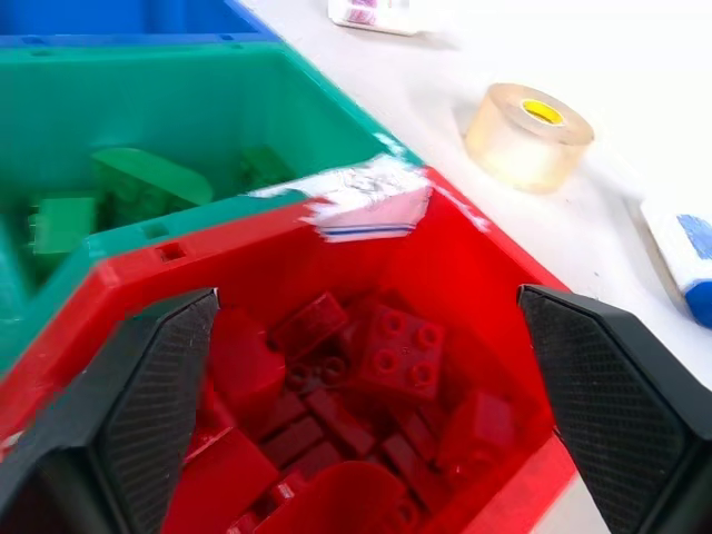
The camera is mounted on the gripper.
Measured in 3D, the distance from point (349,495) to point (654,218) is 383 millimetres.
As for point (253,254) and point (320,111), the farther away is point (320,111).
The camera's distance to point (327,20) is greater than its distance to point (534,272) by 359 millimetres.
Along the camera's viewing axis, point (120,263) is 117 millimetres out.
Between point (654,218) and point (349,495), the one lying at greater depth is point (654,218).
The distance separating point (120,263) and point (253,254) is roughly 39 millimetres.
